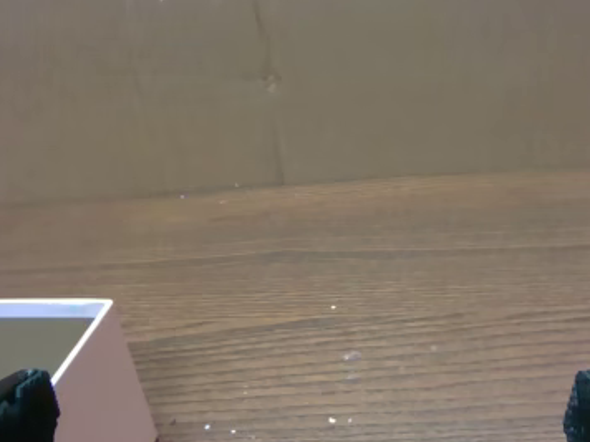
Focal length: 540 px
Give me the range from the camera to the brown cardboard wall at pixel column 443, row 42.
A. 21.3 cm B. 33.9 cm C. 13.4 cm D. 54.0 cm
D

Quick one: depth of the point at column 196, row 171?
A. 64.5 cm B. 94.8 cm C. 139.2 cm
A

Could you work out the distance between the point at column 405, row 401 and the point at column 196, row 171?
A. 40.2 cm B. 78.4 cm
A

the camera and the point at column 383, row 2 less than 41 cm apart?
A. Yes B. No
B

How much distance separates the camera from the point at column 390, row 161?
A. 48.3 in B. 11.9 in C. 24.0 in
C

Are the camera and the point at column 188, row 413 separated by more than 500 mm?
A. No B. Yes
A

